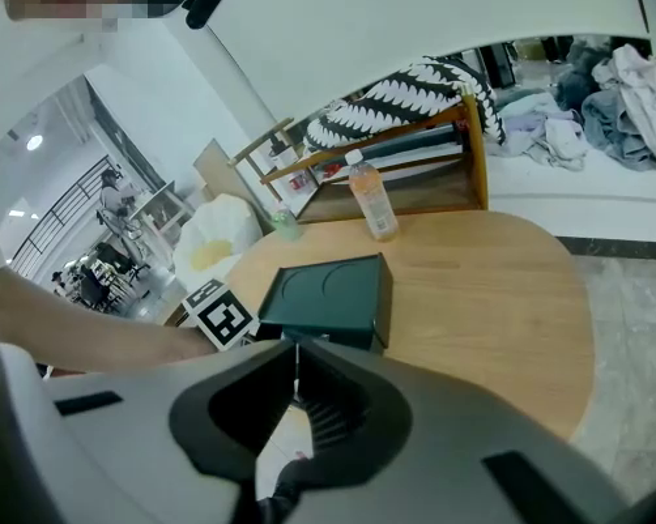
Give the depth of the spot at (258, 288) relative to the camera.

60.1 cm

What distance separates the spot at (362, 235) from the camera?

53.8 cm

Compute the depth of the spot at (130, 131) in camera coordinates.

155.1 cm

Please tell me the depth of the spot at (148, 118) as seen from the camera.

115.4 cm

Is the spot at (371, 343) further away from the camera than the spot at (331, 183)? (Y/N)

N

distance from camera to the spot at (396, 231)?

45.8 cm

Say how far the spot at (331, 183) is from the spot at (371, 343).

81.9 cm

